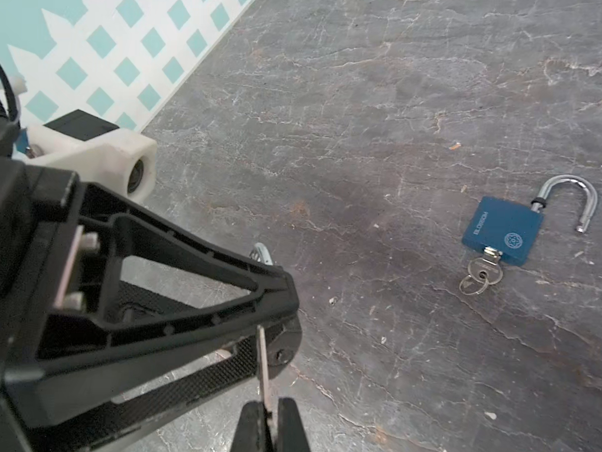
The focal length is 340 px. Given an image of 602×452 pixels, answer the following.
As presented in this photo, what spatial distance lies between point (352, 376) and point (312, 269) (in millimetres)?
85

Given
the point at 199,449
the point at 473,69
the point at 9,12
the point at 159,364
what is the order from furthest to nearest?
1. the point at 9,12
2. the point at 473,69
3. the point at 199,449
4. the point at 159,364

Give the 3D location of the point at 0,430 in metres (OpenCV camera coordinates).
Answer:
(-0.067, 0.042, 0.068)

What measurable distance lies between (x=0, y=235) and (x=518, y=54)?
1.246 ft

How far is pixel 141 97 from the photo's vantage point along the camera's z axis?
537 millimetres

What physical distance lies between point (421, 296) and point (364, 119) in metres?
0.17

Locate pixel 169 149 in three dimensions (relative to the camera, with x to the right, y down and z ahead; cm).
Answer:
(-17.6, -9.5, 43.7)

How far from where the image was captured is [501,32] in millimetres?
331

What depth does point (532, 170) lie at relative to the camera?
26.6 cm

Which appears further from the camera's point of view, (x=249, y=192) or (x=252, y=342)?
(x=249, y=192)

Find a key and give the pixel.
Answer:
(262, 363)

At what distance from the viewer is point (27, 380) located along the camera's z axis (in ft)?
0.20

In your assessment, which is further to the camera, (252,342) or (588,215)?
(588,215)

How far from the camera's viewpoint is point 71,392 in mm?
71

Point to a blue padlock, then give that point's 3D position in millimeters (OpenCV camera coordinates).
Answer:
[502, 228], at (135, 2, 241)

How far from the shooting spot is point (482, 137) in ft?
0.96

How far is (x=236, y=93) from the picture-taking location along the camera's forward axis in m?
0.44

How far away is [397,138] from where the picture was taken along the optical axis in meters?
0.32

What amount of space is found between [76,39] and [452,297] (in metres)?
0.54
